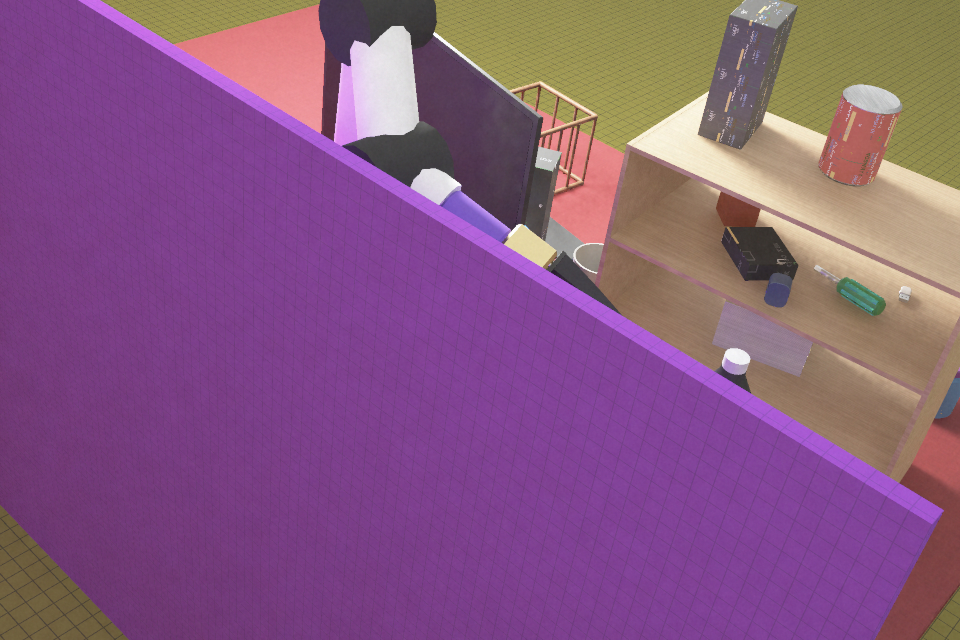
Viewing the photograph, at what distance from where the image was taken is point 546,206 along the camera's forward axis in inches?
74.38

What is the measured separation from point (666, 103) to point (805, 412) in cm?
265.6

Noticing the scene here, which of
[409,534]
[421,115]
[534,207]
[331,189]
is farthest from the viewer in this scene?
[534,207]

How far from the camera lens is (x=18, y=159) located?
1.564m

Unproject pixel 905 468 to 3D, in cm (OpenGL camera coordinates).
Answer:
(61.1, -21.3, -164.1)

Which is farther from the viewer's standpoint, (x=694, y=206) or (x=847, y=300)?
(x=694, y=206)

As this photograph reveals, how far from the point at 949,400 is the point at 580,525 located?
965 millimetres

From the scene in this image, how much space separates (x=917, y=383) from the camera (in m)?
1.385

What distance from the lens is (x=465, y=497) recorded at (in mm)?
1159

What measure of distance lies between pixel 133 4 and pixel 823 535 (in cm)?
383.7

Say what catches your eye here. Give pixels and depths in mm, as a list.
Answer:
- can (859, 135): 1416 mm
- box (746, 70): 1445 mm

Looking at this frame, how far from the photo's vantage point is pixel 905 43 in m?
4.769

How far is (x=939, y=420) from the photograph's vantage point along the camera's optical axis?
5.911 feet

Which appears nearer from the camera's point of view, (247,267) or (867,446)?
(247,267)

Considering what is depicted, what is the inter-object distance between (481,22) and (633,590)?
11.937ft

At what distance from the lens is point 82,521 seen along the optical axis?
77.01 inches

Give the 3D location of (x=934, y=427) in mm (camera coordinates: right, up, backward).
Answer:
(711, -168, -1786)

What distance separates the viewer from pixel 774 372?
63.05 inches
